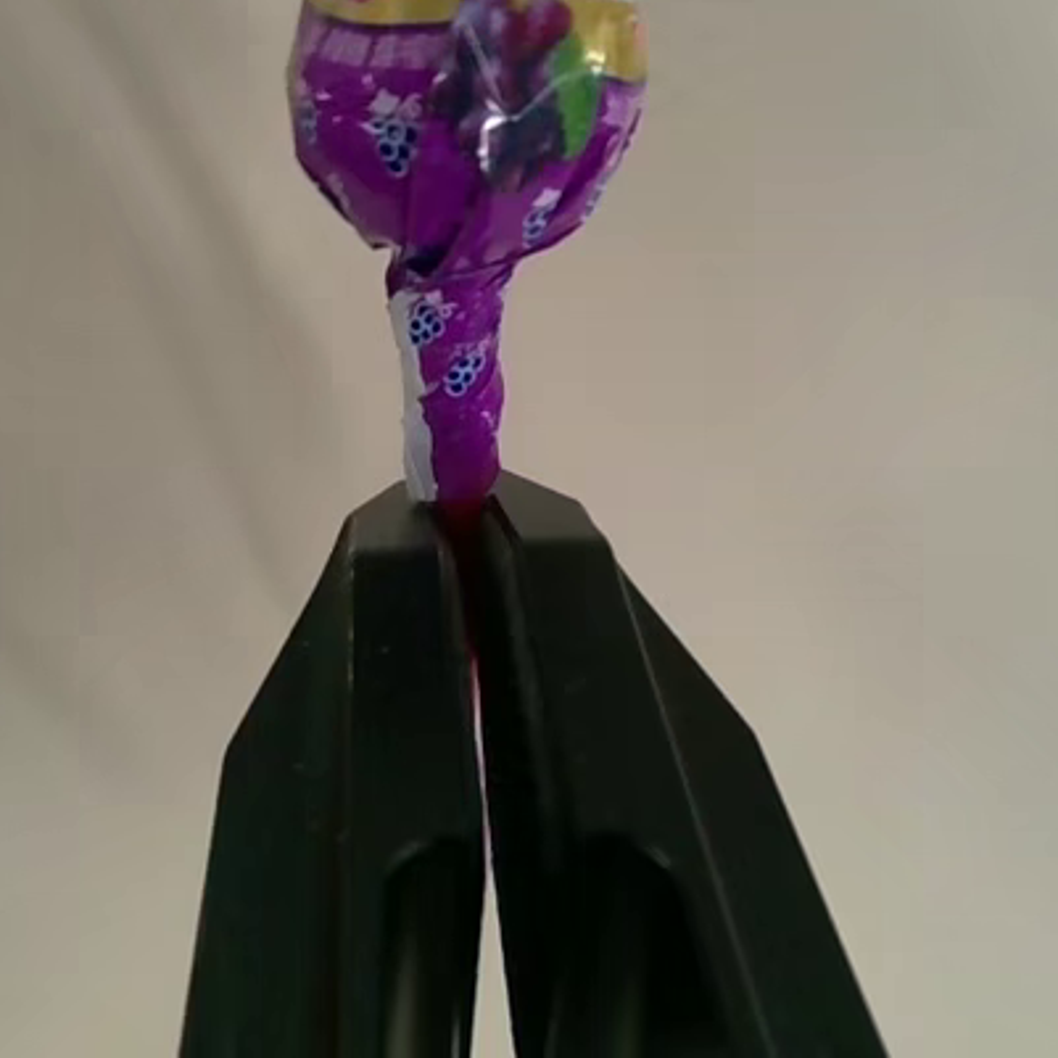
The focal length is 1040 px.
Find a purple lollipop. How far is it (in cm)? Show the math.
Location: (470, 56)
Endpoints: (294, 124), (568, 235)
Apparent span = sqrt((568 - 294)^2 + (235 - 124)^2) = 296 px
Actual span ≈ 2.2 cm
Distance from the camera = focal length * actual span / apparent span = 1040 * 2.2 / 296 = 7.7 cm
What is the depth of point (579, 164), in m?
0.07
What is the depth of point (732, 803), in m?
0.06
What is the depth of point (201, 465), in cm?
13.8
